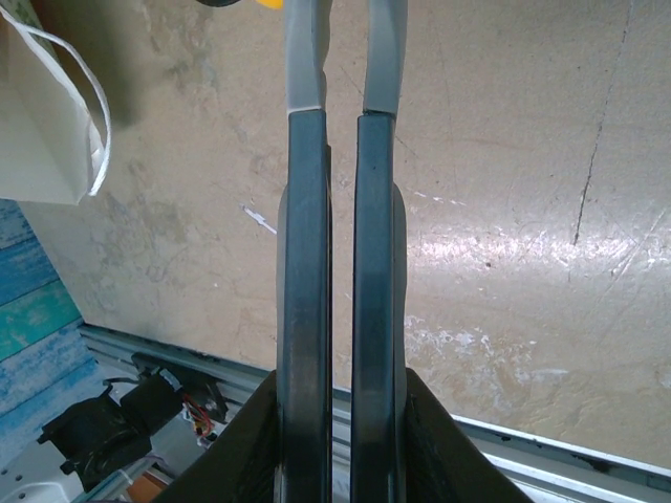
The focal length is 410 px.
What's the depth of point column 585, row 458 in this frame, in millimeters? 230 mm.
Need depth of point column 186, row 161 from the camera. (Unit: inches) 12.7 in.
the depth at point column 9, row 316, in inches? 26.1 in.
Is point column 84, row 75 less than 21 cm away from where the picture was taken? No.
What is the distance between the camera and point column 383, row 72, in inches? 3.0 in.
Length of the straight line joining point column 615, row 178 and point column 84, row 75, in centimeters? 39.6 cm.
